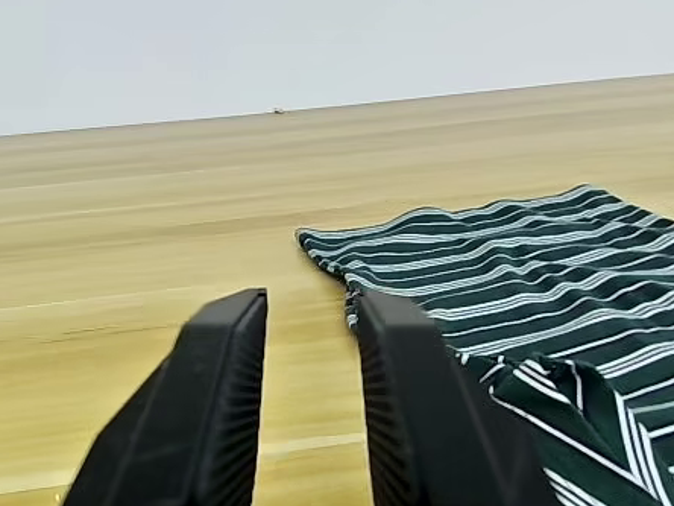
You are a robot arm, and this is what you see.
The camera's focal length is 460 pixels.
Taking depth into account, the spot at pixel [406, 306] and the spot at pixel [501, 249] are 30 cm apart.
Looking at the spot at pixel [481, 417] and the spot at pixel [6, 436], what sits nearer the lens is the spot at pixel [481, 417].
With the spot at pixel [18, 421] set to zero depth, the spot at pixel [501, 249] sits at 15 cm.
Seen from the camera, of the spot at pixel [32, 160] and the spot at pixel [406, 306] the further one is the spot at pixel [32, 160].
